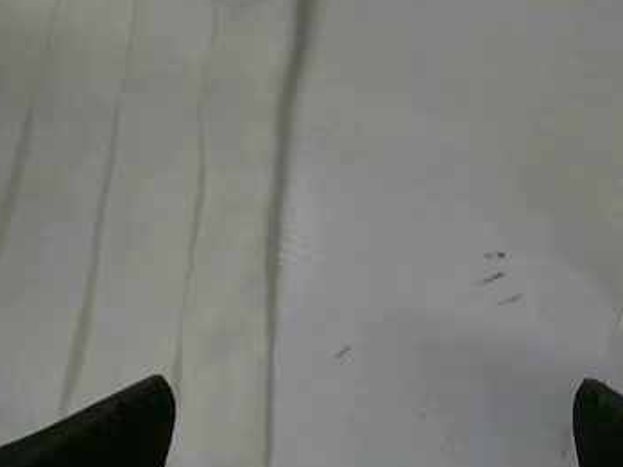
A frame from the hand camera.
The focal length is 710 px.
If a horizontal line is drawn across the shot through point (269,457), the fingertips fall above it.
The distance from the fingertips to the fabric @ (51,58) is 27 cm.
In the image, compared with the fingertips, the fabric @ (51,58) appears higher.
